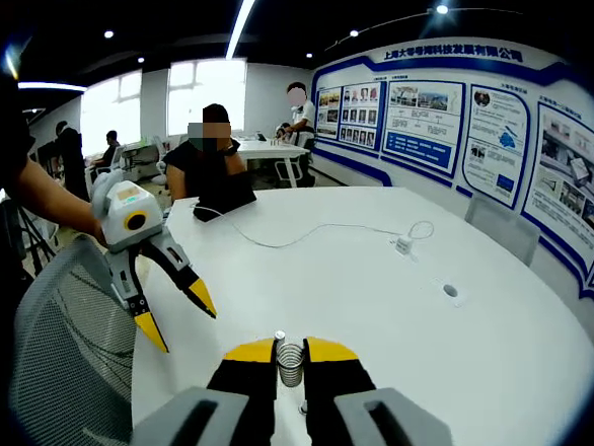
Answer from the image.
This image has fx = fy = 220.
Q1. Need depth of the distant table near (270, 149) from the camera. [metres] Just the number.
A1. 2.171

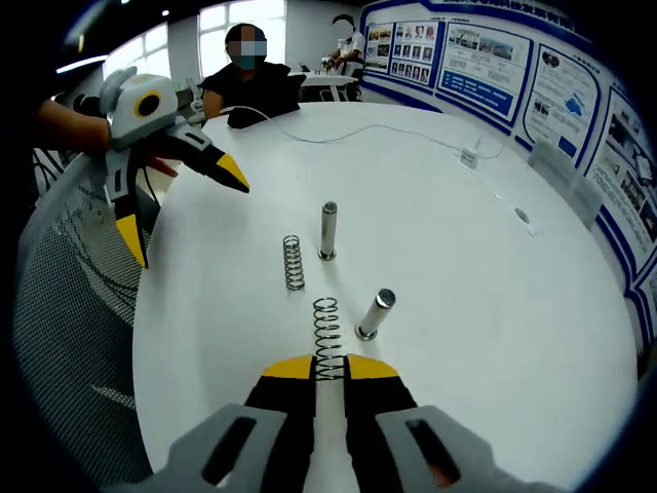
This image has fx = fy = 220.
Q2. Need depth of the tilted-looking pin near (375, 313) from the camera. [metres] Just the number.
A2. 0.123

